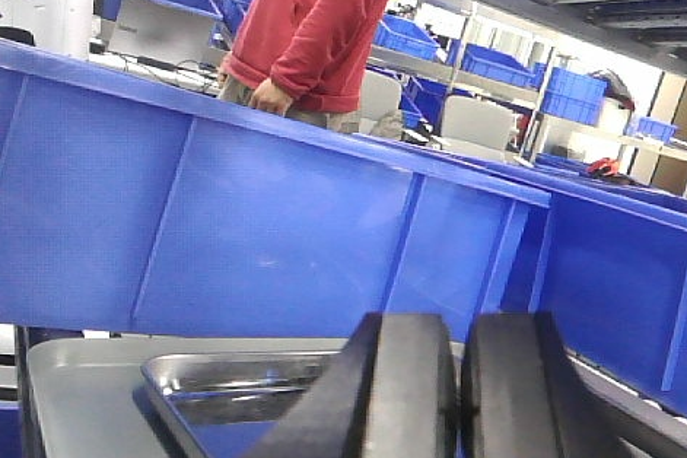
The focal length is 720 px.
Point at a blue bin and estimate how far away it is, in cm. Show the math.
Location: (165, 209)
Endpoints: (215, 334), (274, 116)
Apparent size = √((274 - 215)² + (334 - 116)²) = 226 px
Actual size ≈ 16.4 cm
Distance from the camera = focal length × actual size / apparent size = 720 × 16.4 / 226 = 52.2 cm
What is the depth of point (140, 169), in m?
0.488
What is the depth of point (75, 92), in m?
0.453
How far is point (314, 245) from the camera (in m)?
0.573
